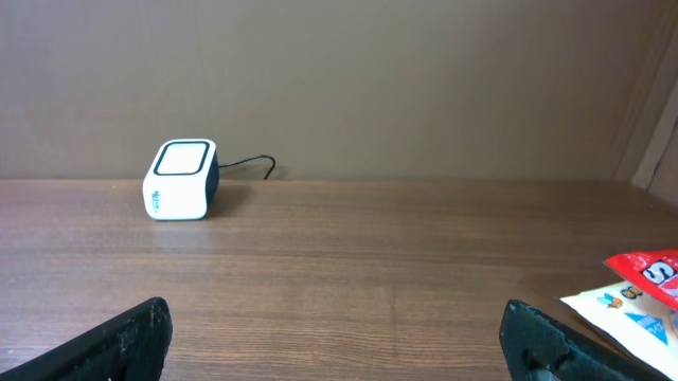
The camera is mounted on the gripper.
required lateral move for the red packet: right
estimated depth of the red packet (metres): 0.28
